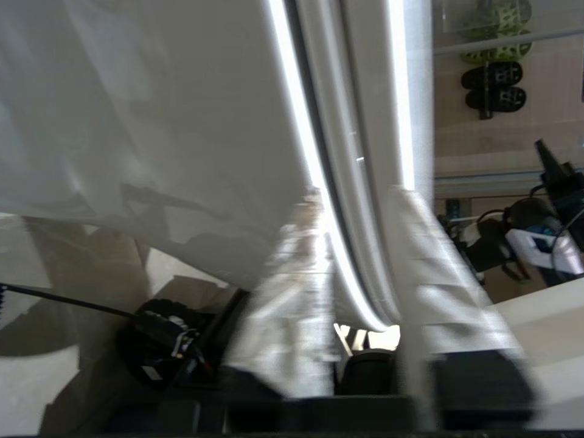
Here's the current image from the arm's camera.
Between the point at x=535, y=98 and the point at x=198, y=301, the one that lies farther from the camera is the point at x=535, y=98.
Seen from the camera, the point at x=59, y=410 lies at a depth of 50.8 cm.
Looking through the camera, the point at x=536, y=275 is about 65.1 cm away.
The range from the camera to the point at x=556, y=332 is 38.6 cm.
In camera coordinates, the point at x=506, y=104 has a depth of 173.0 cm.
